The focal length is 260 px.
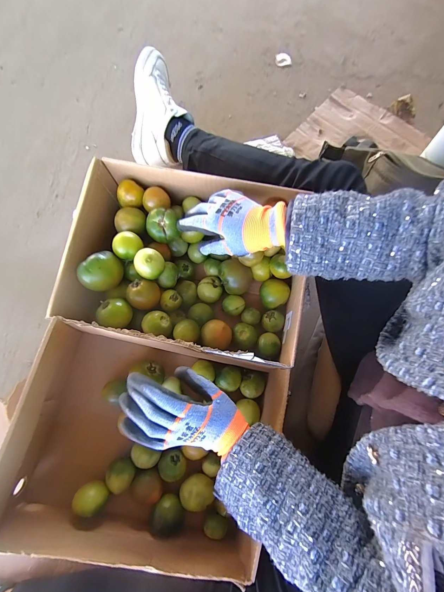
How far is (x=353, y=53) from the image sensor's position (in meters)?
0.804

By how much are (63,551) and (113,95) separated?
1.025m

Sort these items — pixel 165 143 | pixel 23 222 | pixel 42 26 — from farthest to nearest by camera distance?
pixel 42 26 → pixel 23 222 → pixel 165 143

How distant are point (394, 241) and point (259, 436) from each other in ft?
0.937

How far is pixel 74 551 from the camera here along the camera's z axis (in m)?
0.270

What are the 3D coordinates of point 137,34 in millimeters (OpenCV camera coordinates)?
(-246, -764, 906)

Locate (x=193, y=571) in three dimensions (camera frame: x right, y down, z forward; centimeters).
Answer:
(-3.4, 33.5, 27.2)

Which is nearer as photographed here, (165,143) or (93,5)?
(165,143)

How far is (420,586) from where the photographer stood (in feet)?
0.418

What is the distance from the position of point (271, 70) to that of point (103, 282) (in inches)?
31.82

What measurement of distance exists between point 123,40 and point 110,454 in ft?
3.703

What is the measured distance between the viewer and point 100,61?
2.892 ft

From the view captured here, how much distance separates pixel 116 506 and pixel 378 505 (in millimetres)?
381

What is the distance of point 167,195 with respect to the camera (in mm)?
471

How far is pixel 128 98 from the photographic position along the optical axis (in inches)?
32.34

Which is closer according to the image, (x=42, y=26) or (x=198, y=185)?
(x=198, y=185)

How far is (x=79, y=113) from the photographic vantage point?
2.672 ft

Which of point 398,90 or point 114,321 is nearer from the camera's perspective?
point 114,321

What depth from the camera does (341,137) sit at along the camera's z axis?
28.39 inches

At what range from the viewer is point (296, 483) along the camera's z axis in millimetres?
260

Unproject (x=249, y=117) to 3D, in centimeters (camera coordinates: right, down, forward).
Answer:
(8.0, -47.2, 77.7)

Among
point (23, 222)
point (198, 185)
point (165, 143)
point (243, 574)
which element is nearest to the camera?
point (243, 574)

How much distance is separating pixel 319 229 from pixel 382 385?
0.627ft
